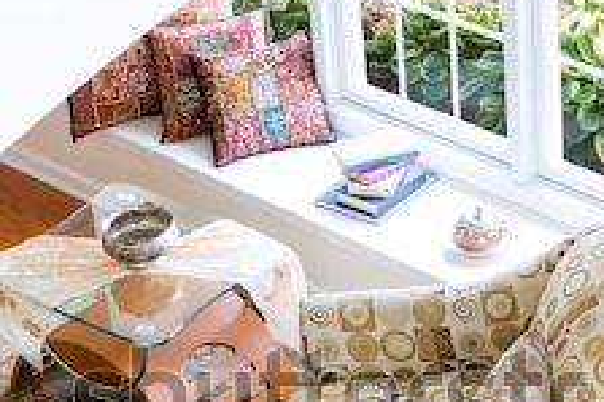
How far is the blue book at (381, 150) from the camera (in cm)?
638.7
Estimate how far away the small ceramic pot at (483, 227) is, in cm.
603.1
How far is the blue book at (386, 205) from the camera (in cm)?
634.6
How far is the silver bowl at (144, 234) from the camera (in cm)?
602.0
